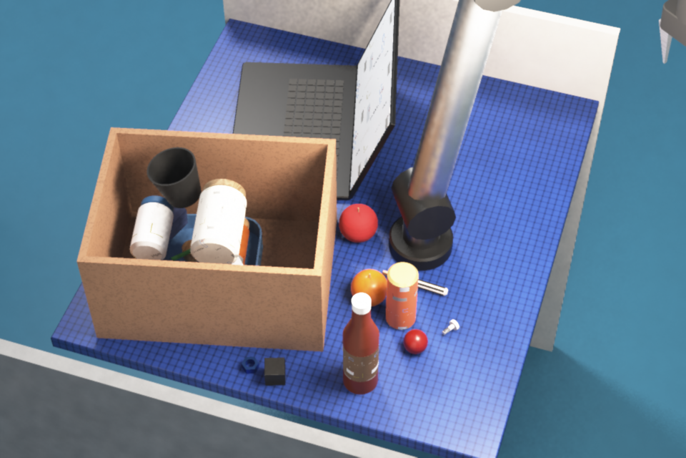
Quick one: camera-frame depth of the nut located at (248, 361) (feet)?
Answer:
From where the picture was taken, the nut located at (248, 361) is about 7.6 ft away.
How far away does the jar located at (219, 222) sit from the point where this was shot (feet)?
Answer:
From the viewpoint of this photo, the jar located at (219, 222) is 7.3 ft away.
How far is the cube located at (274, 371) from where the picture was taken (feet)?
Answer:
From the viewpoint of this photo, the cube located at (274, 371) is 7.4 ft away.
